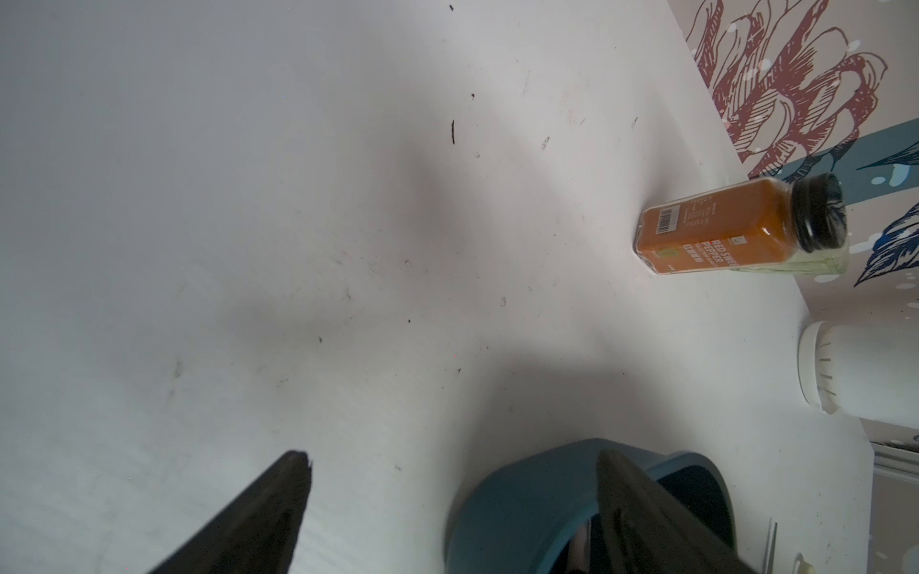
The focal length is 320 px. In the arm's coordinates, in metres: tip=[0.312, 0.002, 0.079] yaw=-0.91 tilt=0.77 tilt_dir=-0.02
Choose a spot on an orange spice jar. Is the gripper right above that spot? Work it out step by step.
Orange spice jar: at (764, 224)
Spot straight below the gripper: (379, 406)
Offset right in the image ≈ 0.212 m
Offset up in the image ≈ 0.092 m
Image right, in the arm's axes = (cos(yaw), sin(yaw)) = (cos(-0.91), sin(-0.91)) = (0.614, -0.790)
Image up, in the arm's axes = (-sin(yaw), cos(yaw)) = (0.790, 0.614)
Move = offset right * image right + offset up * image up = 0.212 * (0.614, -0.790) + 0.092 * (0.790, 0.614) = (0.203, -0.111) m
Target = tip + move = (0.312, 0.002) + (0.203, -0.111) = (0.515, -0.109) m
Length of the move = sqrt(0.203^2 + (-0.111)^2) = 0.231 m
Lined up (within 0.02 m)? 0.231 >= 0.02, so no
